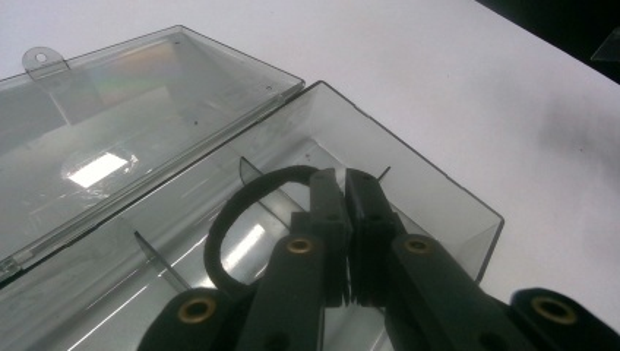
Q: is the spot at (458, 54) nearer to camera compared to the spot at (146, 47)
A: No.
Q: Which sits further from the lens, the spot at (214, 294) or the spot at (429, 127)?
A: The spot at (429, 127).
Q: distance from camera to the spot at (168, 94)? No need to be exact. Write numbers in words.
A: Eight inches.
